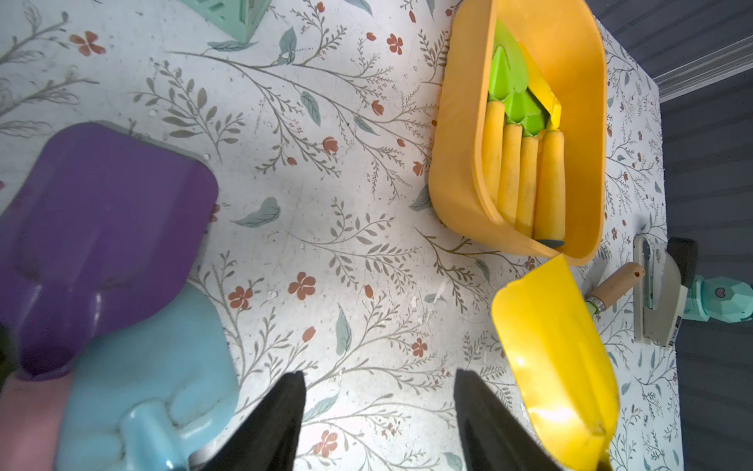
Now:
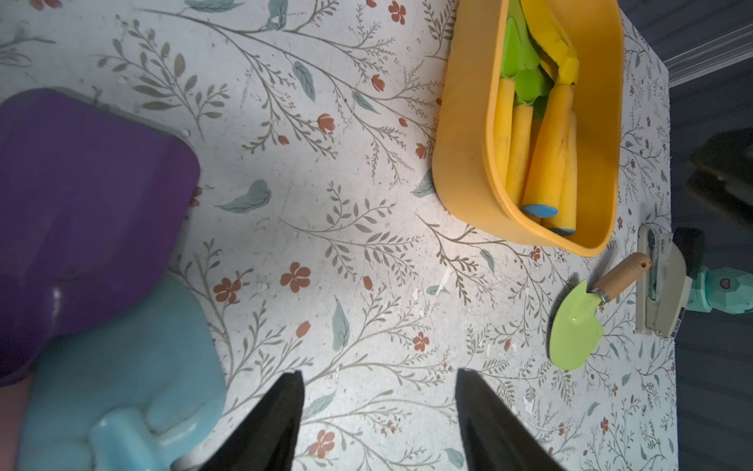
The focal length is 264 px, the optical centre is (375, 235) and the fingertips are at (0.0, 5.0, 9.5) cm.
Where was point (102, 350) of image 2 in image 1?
[133, 349]
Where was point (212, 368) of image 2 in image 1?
[226, 369]
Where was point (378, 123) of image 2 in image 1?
[377, 143]
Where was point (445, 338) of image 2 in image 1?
[442, 344]
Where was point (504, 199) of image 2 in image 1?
[492, 212]
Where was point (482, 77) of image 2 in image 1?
[473, 98]
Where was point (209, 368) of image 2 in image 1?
[223, 369]
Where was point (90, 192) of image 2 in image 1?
[126, 211]
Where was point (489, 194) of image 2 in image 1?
[479, 208]
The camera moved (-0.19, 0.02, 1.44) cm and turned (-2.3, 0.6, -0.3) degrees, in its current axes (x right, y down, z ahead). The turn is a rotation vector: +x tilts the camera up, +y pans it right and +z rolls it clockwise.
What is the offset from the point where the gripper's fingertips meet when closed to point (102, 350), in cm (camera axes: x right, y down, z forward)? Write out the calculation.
In image 1: (133, 349)
Lens distortion: small
Without the rotation = (133, 349) rotated by (2.3, -0.6, 0.3) degrees = (131, 336)
Parallax in x = 131 - 102 = 29 px
Pixels from centre = 131 - 375 = -244 px
Depth = (focal length * move right - pixels from centre * move ahead) / parallax = (264 * (-0.19) - (-244) * 1.44) / 29 = (-50.16 - (-351.36)) / 29 = 301.2 / 29 = 10.4 cm
Right of the camera ≈ -10.8 cm
Down from the camera ≈ 4.2 cm
Offset = (right, down, depth) - fingertips = (-10.8, 4.2, 10.4) - (0.0, 5.0, 9.5) = (-10.8, -0.8, 0.9) cm
Is that point where the fingertips would close? no
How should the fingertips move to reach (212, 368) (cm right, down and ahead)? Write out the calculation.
In image 1: (226, 369)
Lens distortion: small
Without the rotation = (226, 369) rotated by (2.3, -0.6, 0.3) degrees = (225, 356)
Parallax in x = 225 - 212 = 13 px
Pixels from centre = 225 - 375 = -150 px
Depth = (focal length * move right - pixels from centre * move ahead) / parallax = (264 * (-0.19) - (-150) * 1.44) / 13 = (-50.16 - (-216)) / 13 = 165.84 / 13 = 12.8 cm
Right of the camera ≈ -7.9 cm
Down from the camera ≈ 6.1 cm
Offset = (right, down, depth) - fingertips = (-7.9, 6.1, 12.8) - (0.0, 5.0, 9.5) = (-7.9, 1.1, 3.3) cm
Is that point where the fingertips would close? no
